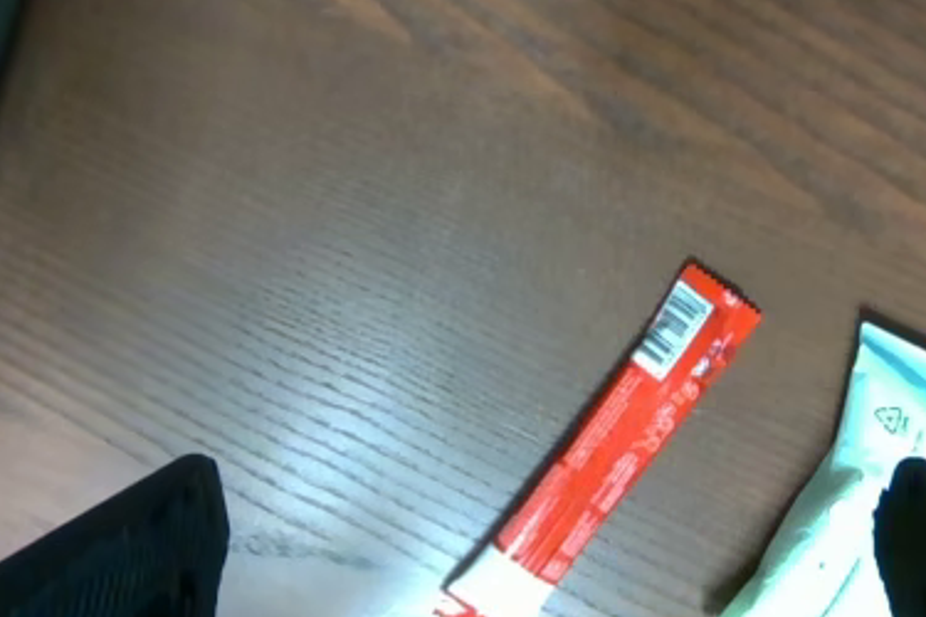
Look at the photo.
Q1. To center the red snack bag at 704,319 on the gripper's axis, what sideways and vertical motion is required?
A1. Move 5.7 centimeters right and 8.4 centimeters down.

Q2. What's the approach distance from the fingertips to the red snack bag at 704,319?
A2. It's 16.9 centimeters.

